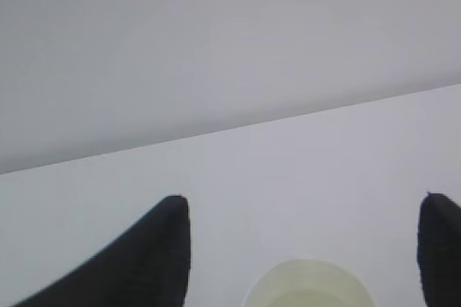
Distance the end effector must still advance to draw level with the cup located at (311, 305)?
4.1 inches in the pointing direction.
